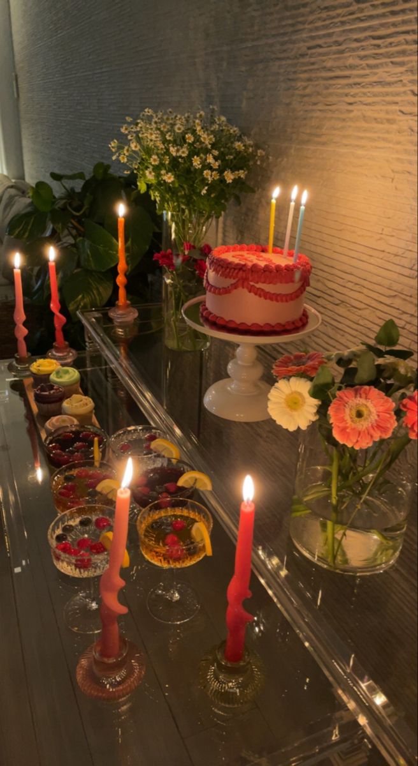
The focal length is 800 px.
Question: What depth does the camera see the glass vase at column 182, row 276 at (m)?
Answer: 1.509 m

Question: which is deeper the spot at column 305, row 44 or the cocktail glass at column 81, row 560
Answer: the spot at column 305, row 44

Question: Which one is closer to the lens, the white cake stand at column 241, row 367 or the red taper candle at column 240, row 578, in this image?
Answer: the red taper candle

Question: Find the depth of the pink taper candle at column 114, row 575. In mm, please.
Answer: 952 mm

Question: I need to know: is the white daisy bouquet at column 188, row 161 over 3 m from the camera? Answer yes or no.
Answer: no

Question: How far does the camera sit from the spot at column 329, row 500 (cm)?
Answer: 101.3 cm

